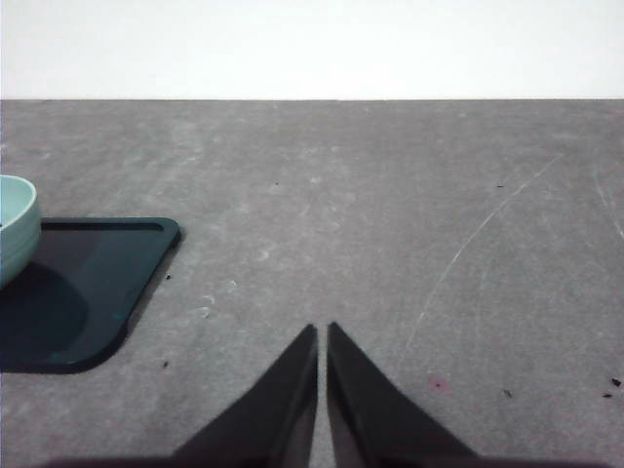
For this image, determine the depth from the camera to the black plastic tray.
Approx. 29.8 cm
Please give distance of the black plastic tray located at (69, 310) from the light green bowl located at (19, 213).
Approx. 9.9 cm
